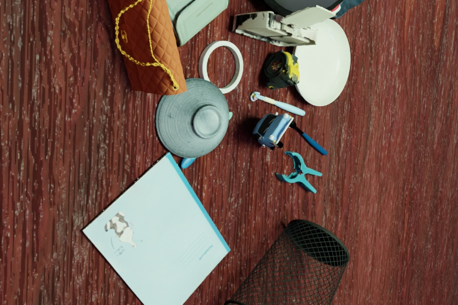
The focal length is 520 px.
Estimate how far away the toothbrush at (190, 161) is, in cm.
91.1
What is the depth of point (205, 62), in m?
0.911
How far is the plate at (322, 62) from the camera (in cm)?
108.8
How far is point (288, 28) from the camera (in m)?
0.895
